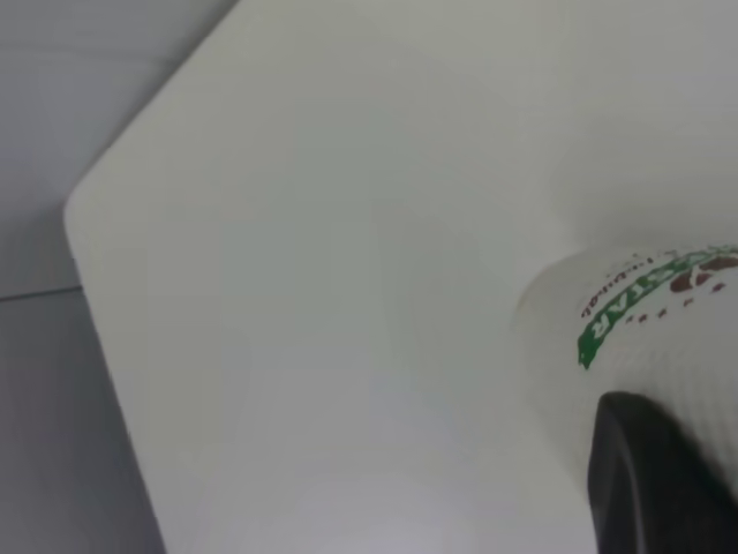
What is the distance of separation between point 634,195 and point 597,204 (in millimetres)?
16

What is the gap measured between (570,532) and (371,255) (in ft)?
0.569

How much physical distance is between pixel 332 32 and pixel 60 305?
43.6cm

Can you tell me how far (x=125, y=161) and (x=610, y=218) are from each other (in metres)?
0.401

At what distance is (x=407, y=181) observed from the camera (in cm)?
37.0

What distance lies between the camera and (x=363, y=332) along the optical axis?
40.7 centimetres

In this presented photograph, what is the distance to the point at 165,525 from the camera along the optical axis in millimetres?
588

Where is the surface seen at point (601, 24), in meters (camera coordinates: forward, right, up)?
(0.292, 0.092, 0.107)

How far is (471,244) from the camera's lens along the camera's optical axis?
0.350 metres

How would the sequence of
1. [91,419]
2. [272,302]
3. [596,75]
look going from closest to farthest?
1. [596,75]
2. [272,302]
3. [91,419]

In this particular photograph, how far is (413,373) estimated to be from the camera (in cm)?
38.7

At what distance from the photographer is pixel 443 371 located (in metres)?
0.372

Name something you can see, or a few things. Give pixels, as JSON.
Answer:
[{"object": "cup", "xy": [647, 336]}]

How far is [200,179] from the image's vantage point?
0.496 meters

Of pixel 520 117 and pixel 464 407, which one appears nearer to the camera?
pixel 520 117

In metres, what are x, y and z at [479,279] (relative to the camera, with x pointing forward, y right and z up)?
(0.350, 0.051, 0.003)

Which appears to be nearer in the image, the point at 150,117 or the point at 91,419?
the point at 150,117

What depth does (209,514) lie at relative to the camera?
1.777 feet
